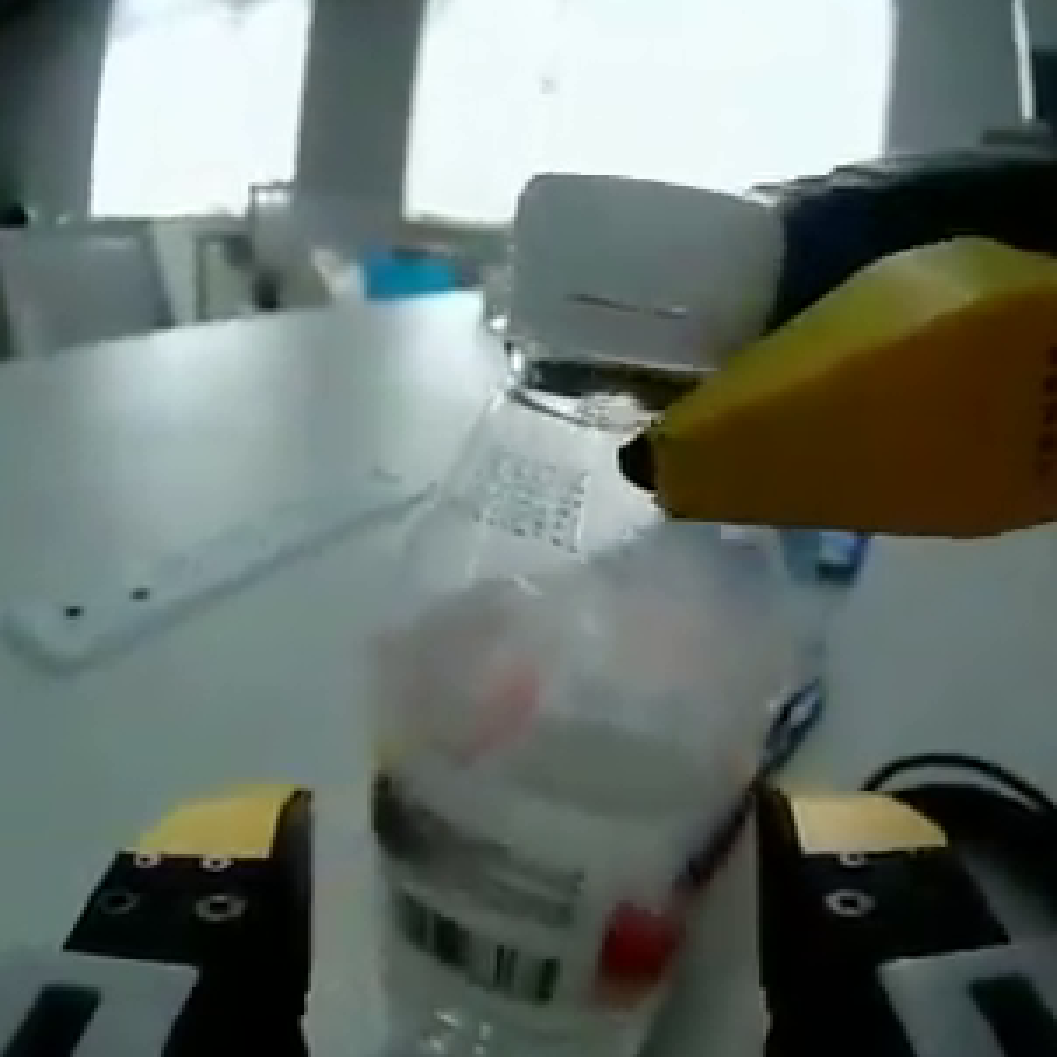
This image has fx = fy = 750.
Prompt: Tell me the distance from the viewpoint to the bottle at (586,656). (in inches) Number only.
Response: 3.1

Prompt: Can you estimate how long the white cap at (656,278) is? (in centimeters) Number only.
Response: 2.9

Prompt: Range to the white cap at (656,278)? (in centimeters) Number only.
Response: 7.6

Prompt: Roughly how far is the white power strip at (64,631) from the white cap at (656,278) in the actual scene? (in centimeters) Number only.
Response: 29.8

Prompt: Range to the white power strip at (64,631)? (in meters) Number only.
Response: 0.272

